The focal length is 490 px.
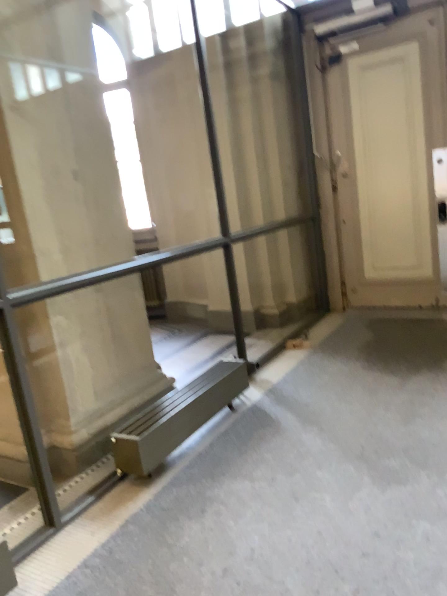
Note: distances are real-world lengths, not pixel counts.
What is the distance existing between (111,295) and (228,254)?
1008mm

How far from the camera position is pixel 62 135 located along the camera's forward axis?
2.96 m

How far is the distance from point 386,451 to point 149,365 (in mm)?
1764

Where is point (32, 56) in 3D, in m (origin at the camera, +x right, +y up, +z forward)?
(-1.09, 1.37, 2.81)

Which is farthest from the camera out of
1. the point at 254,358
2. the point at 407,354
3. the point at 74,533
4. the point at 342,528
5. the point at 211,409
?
the point at 254,358

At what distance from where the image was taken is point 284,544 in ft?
6.74

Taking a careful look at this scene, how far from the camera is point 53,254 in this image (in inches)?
114

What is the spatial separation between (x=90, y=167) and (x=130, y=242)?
59 centimetres

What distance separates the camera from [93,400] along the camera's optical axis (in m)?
3.13

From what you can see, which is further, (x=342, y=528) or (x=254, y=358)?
(x=254, y=358)

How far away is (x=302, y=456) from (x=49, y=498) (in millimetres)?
1312

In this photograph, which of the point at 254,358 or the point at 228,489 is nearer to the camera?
the point at 228,489

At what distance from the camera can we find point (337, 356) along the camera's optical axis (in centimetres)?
416

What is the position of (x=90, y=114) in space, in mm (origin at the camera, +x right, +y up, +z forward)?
(-860, 1173, 3176)

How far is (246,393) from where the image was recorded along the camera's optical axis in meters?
3.67

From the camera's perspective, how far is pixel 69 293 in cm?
296

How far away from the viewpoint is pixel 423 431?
109 inches

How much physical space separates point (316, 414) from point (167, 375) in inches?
60.7

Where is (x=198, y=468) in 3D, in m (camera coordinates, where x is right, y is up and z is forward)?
(-0.15, -0.95, 2.72)

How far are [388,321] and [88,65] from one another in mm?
3534

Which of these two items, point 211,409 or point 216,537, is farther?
point 211,409

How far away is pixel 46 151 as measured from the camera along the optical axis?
2861 millimetres

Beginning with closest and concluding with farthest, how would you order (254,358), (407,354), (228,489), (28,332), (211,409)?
(228,489), (28,332), (211,409), (407,354), (254,358)
